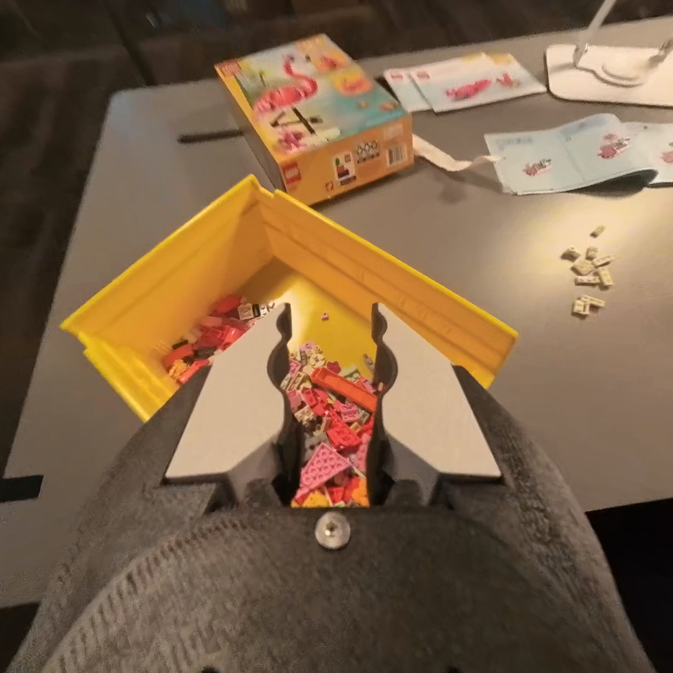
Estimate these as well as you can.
Depth to pixel (276, 138), please.
Answer: 35.9 centimetres.
Depth to pixel (376, 291), please.
Answer: 27.7 centimetres.
Depth to pixel (376, 315), please.
Answer: 12.7 centimetres.
Depth to pixel (38, 99), please.
Answer: 181.7 centimetres.
Depth to pixel (28, 120), please.
Answer: 172.8 centimetres.
Depth to pixel (141, 286), please.
Answer: 25.4 centimetres.
How far does the camera sit from pixel (430, 15)?
Answer: 195.5 centimetres.
